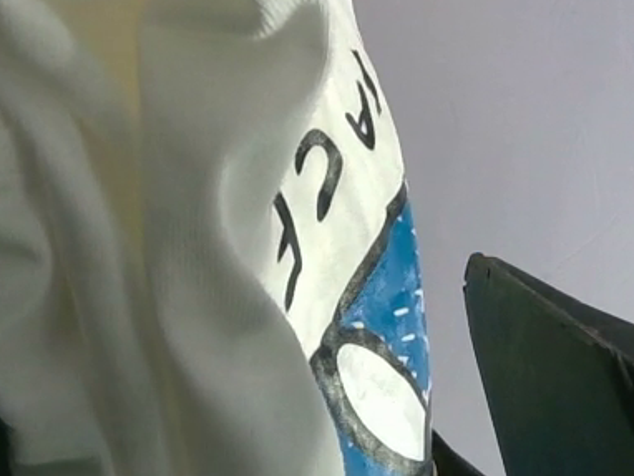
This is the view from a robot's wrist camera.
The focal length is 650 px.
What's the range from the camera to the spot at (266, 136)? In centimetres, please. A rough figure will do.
9 cm
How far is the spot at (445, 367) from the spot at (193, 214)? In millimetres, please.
787 mm
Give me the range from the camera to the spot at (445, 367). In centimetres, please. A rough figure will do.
84 cm
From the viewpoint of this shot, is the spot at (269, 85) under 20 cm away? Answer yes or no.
Yes
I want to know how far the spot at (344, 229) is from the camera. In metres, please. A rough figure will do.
0.18 m
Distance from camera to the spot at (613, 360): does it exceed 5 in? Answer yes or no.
No
